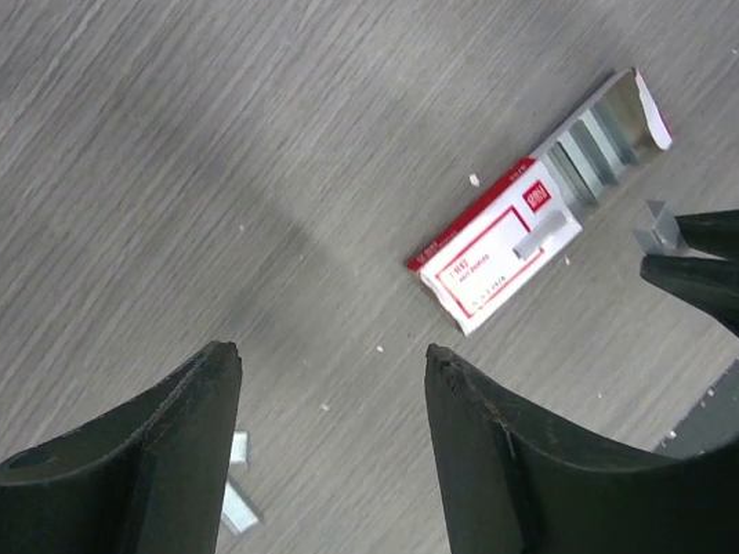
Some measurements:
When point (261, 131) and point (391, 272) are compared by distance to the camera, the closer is point (261, 131).
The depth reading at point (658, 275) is 20 centimeters.
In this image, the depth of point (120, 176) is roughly 18 centimeters.
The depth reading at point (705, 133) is 25 centimeters.
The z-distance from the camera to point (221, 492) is 13 centimeters.
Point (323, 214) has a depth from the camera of 21 centimeters.
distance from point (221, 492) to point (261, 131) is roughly 12 centimeters
